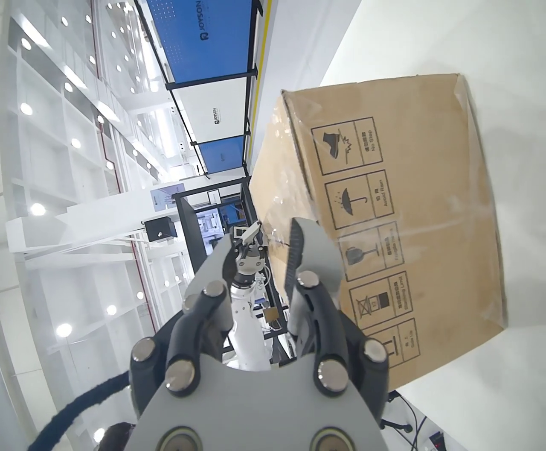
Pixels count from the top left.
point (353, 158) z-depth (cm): 15.3
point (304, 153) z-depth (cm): 14.9
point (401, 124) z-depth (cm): 15.6
